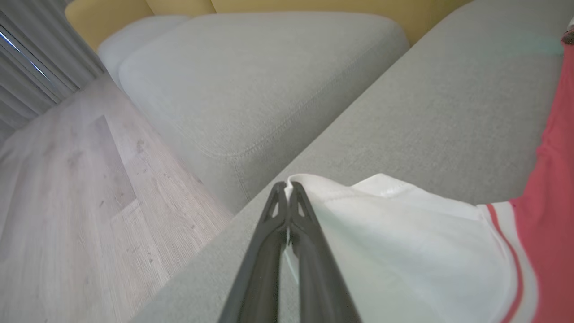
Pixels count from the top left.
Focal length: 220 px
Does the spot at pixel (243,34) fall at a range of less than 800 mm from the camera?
yes
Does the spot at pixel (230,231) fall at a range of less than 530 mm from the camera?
yes
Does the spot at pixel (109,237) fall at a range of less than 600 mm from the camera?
no
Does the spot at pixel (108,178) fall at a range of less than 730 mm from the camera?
no
